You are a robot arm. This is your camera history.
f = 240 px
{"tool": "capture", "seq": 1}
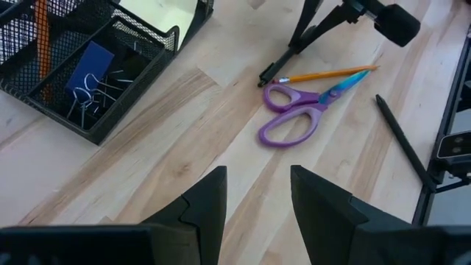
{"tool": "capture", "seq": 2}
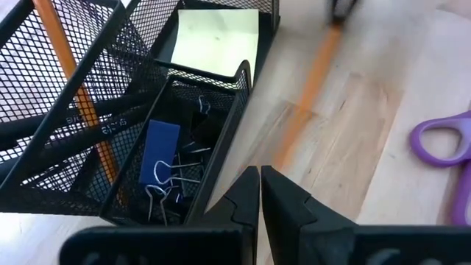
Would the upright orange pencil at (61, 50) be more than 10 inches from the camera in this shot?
no
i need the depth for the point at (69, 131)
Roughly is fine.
approx. 5 inches
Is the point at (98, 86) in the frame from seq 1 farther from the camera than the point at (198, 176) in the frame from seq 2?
yes
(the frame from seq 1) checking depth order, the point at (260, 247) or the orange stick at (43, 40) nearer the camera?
the orange stick at (43, 40)
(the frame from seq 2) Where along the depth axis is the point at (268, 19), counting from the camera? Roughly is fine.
approx. 8 inches
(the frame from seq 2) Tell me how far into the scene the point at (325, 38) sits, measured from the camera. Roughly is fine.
approx. 8 inches
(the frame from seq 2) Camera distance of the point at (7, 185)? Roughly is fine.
approx. 4 inches
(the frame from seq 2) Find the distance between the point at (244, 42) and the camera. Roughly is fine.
approx. 8 inches
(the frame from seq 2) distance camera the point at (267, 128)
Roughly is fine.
approx. 7 inches
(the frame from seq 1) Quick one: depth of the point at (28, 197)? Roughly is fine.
approx. 7 inches
